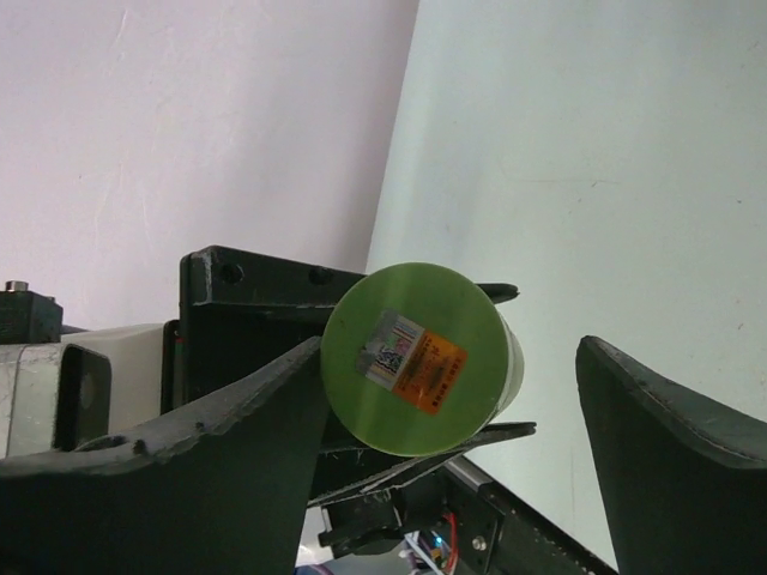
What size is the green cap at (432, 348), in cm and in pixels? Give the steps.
True size ~ 4.6 cm
Endpoints: (333, 410), (495, 309)
Size in the image = sqrt((495 - 333)**2 + (410 - 309)**2) = 191 px
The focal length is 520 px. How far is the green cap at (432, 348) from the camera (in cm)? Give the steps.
Distance = focal length * true size / size in the image = 520 * 4.6 / 191 = 12.5 cm
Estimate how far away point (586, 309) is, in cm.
45.9
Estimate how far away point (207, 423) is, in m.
0.085
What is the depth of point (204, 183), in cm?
63.6
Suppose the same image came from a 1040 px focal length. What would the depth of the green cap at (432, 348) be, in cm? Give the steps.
Distance = focal length * true size / size in the image = 1040 * 4.6 / 191 = 25.0 cm
